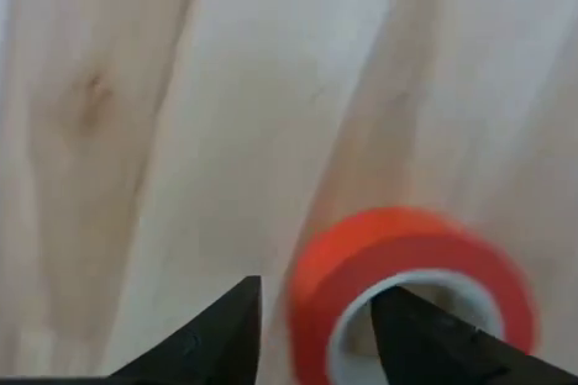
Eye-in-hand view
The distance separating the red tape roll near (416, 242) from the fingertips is 3 cm.
